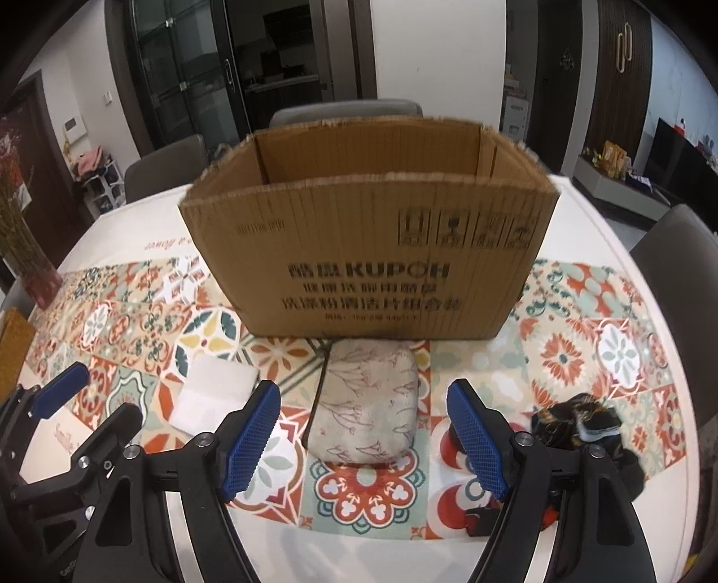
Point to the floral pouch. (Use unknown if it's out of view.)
368,404

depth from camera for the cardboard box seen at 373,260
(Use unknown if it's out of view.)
Roughly 16.5 cm from the viewpoint.

